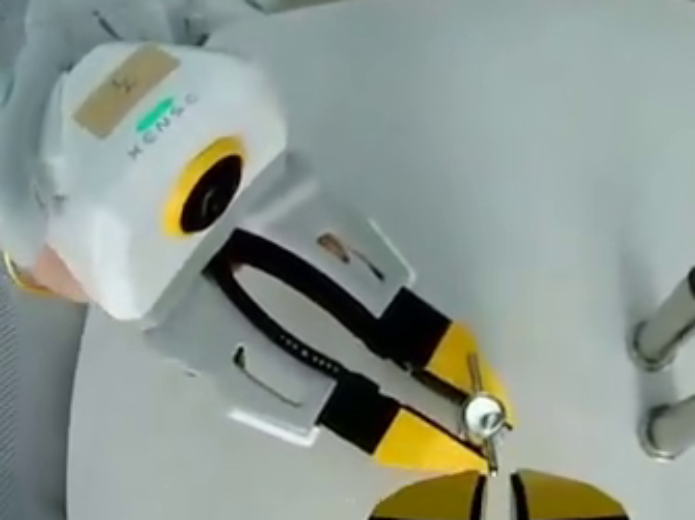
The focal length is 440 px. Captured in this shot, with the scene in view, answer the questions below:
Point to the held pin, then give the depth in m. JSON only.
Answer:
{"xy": [488, 413], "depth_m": 0.118}

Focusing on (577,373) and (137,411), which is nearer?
(577,373)

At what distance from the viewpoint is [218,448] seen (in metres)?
0.20

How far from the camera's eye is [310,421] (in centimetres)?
13.4

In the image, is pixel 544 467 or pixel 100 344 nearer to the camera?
pixel 544 467

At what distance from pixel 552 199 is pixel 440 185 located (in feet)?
0.21

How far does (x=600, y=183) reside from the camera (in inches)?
8.53

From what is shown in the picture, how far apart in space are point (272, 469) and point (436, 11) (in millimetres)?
378

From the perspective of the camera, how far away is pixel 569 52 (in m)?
0.28

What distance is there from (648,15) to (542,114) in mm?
216

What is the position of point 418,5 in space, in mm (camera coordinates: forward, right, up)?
(366, 51, 243)

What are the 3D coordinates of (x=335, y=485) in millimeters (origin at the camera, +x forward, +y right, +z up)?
(174, -10, -97)

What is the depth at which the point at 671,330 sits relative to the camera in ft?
0.44

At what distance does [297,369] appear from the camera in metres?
0.14

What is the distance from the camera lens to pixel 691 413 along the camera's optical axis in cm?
10.9

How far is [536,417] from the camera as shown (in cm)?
16.5

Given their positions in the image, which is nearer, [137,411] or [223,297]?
[223,297]

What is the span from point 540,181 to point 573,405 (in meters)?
0.13
